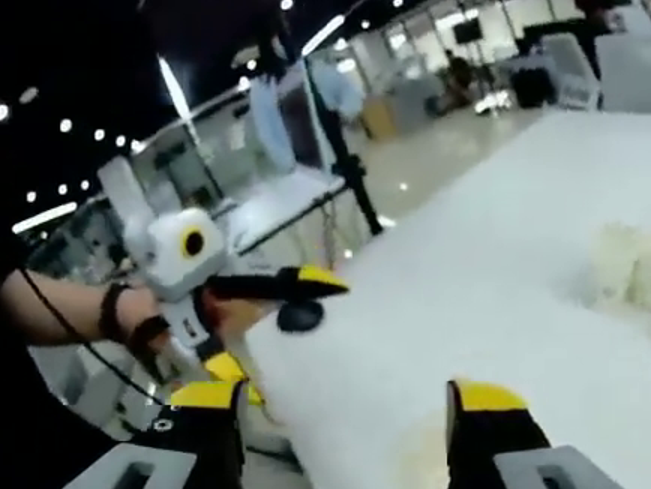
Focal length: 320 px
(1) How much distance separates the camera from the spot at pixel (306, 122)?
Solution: 60 centimetres
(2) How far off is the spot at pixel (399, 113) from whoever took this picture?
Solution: 477 centimetres
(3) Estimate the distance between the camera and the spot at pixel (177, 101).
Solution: 443 centimetres
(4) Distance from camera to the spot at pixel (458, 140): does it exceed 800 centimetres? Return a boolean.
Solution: False
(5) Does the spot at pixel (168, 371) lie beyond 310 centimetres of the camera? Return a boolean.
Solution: False
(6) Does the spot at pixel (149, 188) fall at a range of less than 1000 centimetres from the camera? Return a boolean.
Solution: True
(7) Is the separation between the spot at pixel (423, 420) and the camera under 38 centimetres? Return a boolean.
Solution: True
